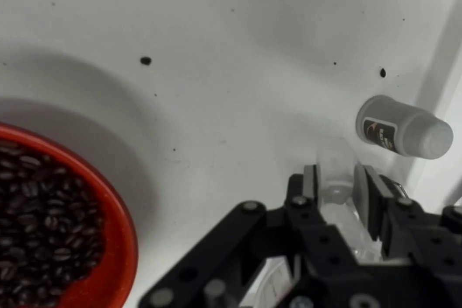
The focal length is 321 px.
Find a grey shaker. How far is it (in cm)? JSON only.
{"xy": [403, 127], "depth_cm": 22.9}
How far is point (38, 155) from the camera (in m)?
0.20
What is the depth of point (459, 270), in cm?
8.7
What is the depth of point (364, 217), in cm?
14.9
